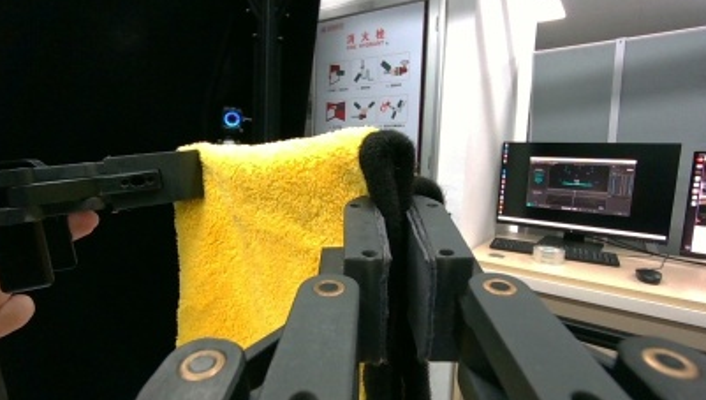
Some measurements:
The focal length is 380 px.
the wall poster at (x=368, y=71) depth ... 151 cm
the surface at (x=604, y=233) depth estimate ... 146 cm
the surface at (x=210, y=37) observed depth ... 138 cm
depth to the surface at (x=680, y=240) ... 142 cm
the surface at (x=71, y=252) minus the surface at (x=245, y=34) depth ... -129 cm
